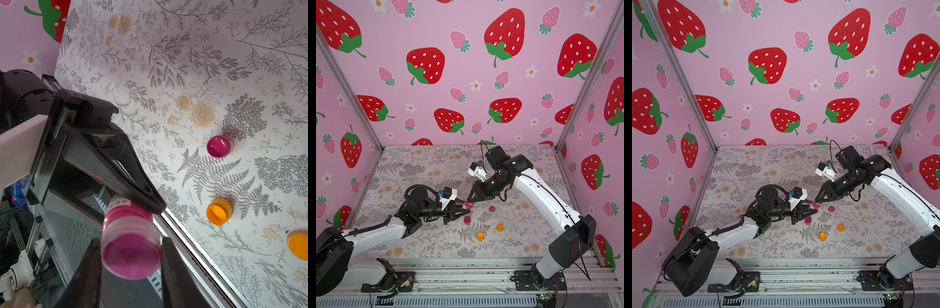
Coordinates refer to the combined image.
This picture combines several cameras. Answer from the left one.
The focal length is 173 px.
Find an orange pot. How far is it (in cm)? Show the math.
Pixel: (219, 212)
Opposite edges: (212, 223), (226, 200)
Size in pixels = √((226 - 212)² + (223 - 200)²) = 27 px
True size ≈ 4.2 cm
Distance = focal length × true size / size in pixels = 173 × 4.2 / 27 = 26.9 cm
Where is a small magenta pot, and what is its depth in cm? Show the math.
Pixel: (219, 146)
Opposite edges: (219, 135), (219, 157)
Size in pixels = 157 - 135 = 22 px
True size ≈ 3.2 cm
Distance = focal length × true size / size in pixels = 173 × 3.2 / 22 = 25.2 cm
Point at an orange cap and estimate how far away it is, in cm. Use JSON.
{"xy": [305, 245], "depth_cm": 22.4}
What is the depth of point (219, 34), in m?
0.272
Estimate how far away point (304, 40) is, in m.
0.214
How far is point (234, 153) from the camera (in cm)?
27.5
